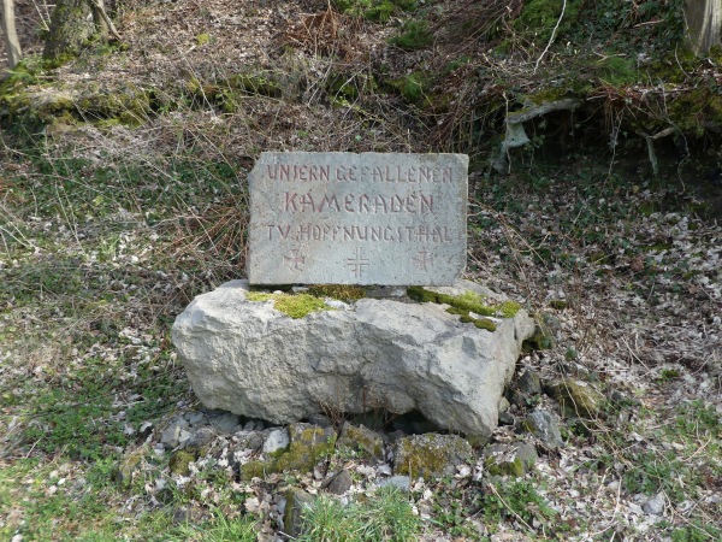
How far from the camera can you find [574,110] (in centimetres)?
679

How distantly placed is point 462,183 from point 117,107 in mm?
5424

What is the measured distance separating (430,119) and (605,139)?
79.3 inches

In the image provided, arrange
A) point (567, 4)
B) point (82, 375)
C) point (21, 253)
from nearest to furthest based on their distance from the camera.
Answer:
1. point (82, 375)
2. point (21, 253)
3. point (567, 4)

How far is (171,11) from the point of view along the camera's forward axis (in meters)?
9.59

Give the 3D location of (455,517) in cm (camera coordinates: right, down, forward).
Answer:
(51, 133, 339)

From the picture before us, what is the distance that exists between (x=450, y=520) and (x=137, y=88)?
685cm

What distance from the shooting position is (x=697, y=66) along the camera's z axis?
6.43 metres

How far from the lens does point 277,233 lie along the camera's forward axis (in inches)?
173

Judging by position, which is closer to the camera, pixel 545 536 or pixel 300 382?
pixel 545 536

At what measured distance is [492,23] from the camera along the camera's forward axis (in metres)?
7.85

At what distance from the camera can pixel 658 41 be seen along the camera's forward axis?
7.01 m

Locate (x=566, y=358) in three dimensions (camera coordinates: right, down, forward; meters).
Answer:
(1.50, 0.64, 4.60)

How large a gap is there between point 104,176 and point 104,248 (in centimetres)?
130

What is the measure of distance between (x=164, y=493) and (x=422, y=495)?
1.50m

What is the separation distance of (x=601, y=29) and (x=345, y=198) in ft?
16.3

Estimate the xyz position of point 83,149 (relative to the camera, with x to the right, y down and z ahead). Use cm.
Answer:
(-336, -146, 761)

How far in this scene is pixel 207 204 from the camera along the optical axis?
6.83m

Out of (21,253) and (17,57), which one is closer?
(21,253)

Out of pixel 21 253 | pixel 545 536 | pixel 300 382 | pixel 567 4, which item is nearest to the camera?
pixel 545 536

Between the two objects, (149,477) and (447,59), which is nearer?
(149,477)

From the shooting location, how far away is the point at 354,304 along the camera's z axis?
422 centimetres

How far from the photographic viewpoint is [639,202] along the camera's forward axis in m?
6.44
